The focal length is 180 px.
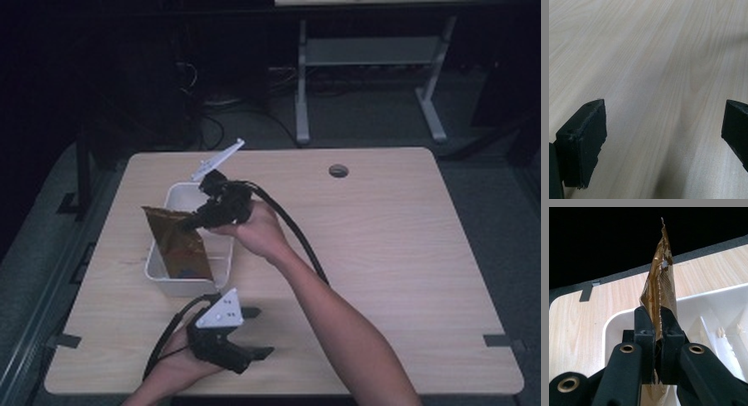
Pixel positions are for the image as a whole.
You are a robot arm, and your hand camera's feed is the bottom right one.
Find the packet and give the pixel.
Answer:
(661, 286)

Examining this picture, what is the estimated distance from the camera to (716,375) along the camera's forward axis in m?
0.058

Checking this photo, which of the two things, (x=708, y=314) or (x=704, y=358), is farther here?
(x=708, y=314)

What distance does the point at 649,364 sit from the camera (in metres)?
0.080

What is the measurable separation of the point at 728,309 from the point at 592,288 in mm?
280

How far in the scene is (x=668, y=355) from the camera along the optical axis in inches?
3.12

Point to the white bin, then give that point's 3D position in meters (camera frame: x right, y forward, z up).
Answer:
[724,295], at (0.084, 0.209, 0.013)

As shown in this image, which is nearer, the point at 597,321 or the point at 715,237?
the point at 597,321

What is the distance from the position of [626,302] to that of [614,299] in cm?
3.0

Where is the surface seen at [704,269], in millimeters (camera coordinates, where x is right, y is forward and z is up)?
(108, 361, 72)

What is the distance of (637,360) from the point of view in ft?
0.209

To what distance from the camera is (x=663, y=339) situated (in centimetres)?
7.9

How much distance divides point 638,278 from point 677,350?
1.047 ft

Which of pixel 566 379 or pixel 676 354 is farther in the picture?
pixel 676 354

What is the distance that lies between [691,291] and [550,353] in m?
0.277

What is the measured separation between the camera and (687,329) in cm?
25.2

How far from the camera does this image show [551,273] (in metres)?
1.133

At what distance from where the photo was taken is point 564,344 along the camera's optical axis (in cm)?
31.5

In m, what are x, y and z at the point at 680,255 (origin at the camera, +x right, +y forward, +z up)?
(0.215, 1.251, 0.348)
